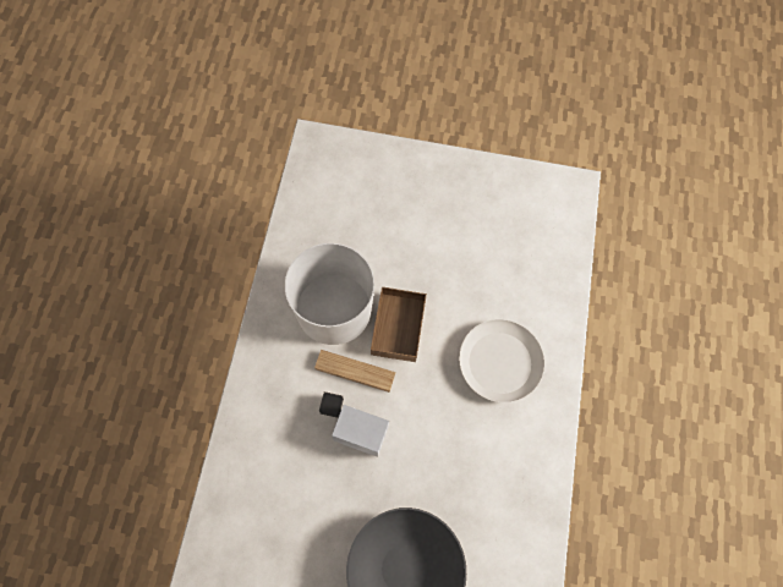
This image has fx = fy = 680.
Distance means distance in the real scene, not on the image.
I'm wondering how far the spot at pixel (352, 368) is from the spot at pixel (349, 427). 11.1 cm
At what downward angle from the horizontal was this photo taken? 70°
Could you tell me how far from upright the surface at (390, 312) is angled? 90°
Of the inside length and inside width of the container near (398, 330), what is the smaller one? 7.2 cm
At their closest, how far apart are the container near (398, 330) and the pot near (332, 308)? 1.0 cm
